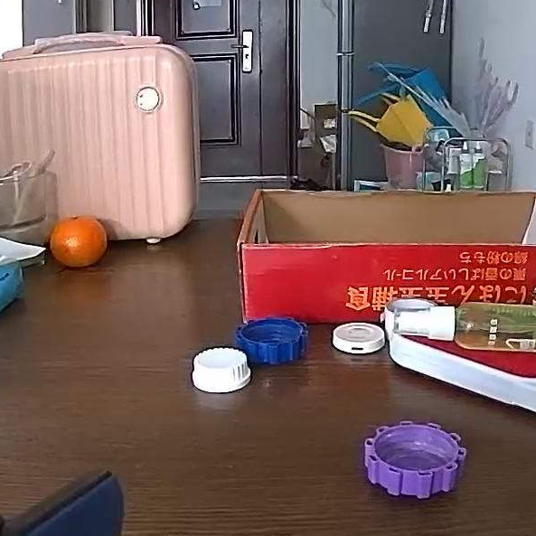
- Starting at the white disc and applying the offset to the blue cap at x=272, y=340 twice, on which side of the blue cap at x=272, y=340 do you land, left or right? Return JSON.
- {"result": "left"}
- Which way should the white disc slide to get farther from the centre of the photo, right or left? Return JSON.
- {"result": "right"}
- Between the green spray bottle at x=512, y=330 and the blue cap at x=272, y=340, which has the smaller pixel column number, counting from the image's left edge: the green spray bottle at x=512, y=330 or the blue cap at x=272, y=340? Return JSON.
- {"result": "the blue cap"}
